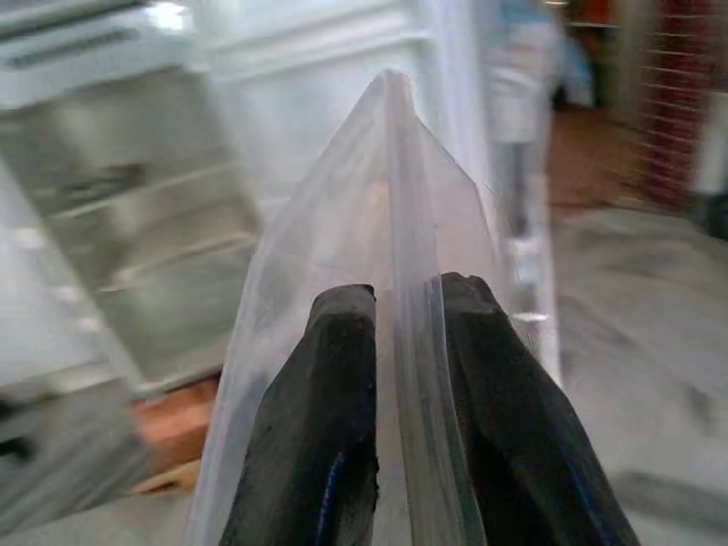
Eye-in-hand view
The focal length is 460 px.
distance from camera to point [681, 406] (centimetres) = 91.6
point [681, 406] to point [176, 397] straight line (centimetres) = 106.5
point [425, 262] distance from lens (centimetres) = 9.0
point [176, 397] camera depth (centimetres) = 103.0
